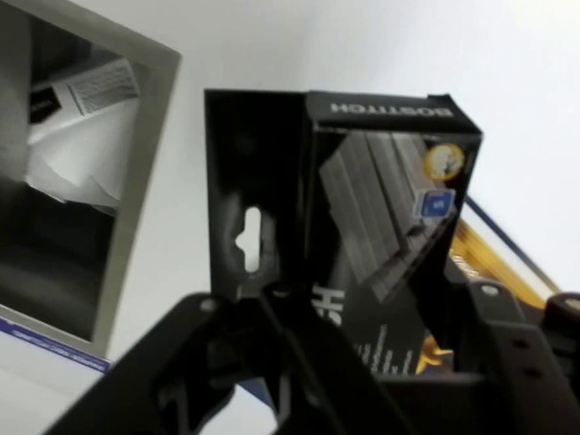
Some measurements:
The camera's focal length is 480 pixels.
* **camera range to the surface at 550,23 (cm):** 24.5
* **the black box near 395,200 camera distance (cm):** 12.6
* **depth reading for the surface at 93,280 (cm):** 44.8
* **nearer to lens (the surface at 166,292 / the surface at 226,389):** surface at 226,389
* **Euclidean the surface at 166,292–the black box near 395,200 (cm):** 33.2
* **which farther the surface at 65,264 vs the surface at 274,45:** surface at 65,264
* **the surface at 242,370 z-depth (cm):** 12.0
